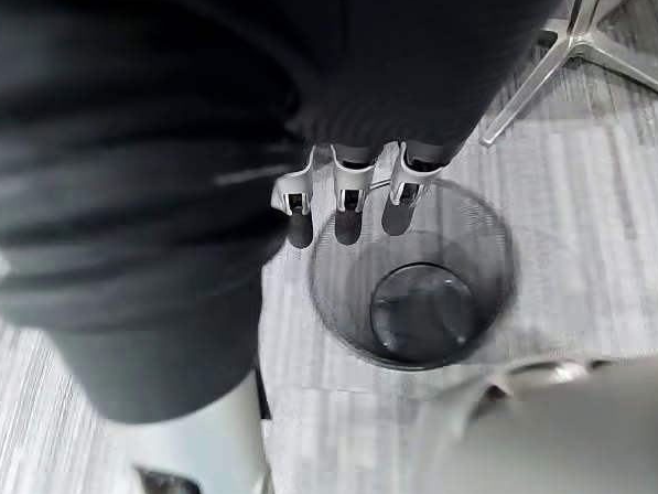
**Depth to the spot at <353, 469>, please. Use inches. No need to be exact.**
Approximately 20 in.

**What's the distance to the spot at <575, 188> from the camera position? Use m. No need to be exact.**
About 0.54 m.

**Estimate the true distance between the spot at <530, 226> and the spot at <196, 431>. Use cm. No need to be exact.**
Around 61 cm.

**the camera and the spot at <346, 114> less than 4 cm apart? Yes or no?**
no

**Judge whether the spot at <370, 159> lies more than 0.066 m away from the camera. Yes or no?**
yes

